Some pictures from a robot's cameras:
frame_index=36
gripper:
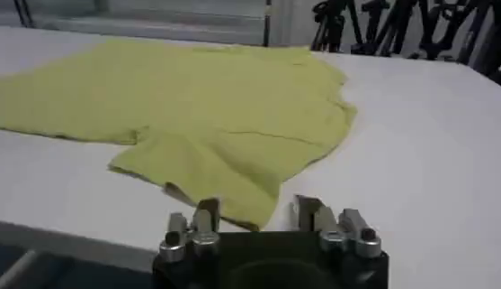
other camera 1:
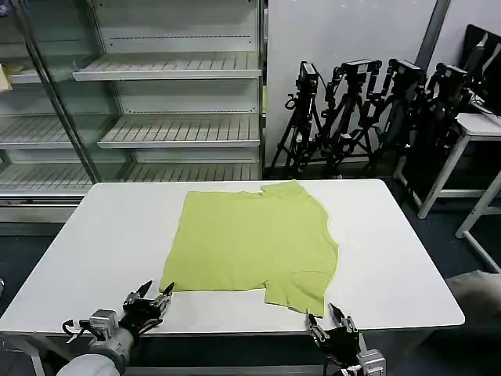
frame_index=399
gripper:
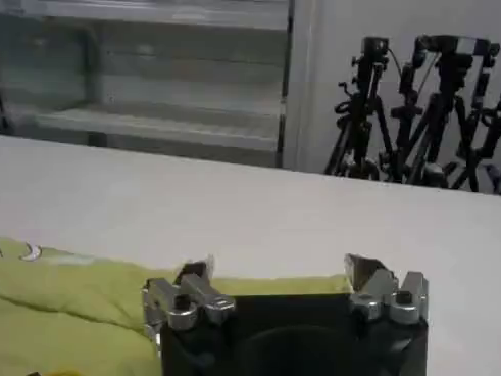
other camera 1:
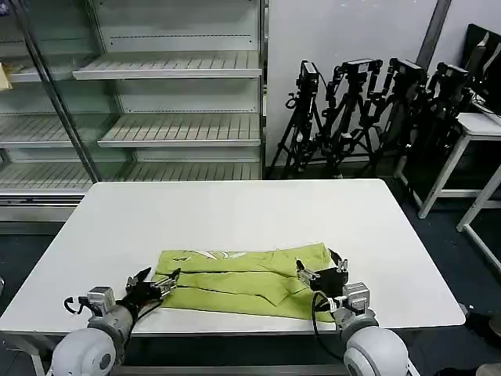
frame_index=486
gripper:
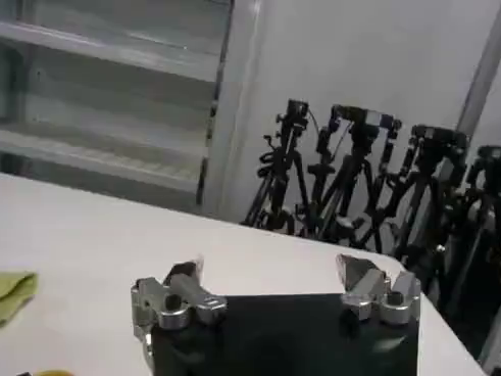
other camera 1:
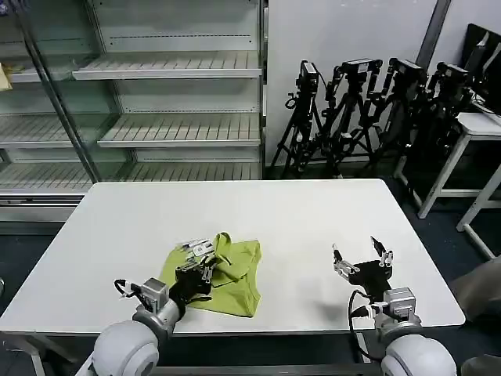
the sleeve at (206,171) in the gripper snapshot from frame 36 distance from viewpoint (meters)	0.275
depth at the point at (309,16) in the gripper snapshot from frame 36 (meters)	1.508
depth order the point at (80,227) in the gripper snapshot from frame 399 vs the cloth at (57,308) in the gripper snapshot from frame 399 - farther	point at (80,227) in the gripper snapshot from frame 399
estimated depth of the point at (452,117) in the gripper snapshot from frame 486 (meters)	1.576
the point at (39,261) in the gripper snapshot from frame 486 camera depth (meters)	0.439
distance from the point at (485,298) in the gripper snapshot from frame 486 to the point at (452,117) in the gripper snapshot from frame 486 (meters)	0.835
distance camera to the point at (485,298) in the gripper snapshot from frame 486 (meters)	1.268
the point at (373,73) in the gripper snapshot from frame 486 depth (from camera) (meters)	1.546
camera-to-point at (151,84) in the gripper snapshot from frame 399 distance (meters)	1.521
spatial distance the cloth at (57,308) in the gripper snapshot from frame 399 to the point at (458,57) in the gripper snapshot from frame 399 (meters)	1.192
